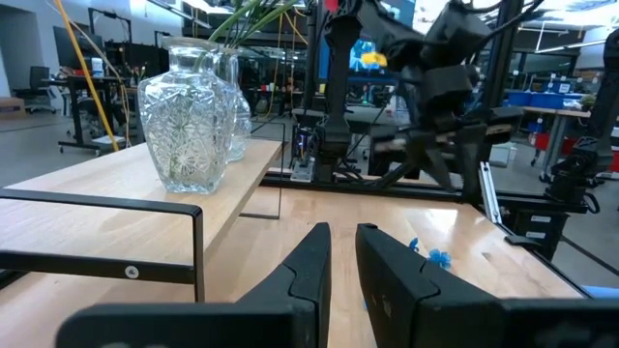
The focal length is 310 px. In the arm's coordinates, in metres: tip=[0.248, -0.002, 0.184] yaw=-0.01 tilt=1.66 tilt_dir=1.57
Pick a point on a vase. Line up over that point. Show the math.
Vase: at (186, 98)
Spot straight below the gripper: below the picture
Offset right in the picture ~ -0.112 m
Offset up in the picture ~ 0.151 m
Picture right, in the arm's axes = (cos(yaw), sin(yaw)) = (cos(-0.01), sin(-0.01)) = (1.000, -0.010)
Picture up, in the arm's axes = (-sin(yaw), cos(yaw)) = (0.010, 1.000)
Move = offset right * picture right + offset up * picture up = -0.112 * (1.000, -0.010) + 0.151 * (0.010, 1.000) = (-0.110, 0.152) m
Goal = tip + move = (0.248, -0.002) + (-0.110, 0.152) = (0.138, 0.150) m
Length of the move = sqrt((-0.110)**2 + 0.152**2) = 0.188 m
Lined up to begin with (within 0.02 m)? 0.188 >= 0.02, so no
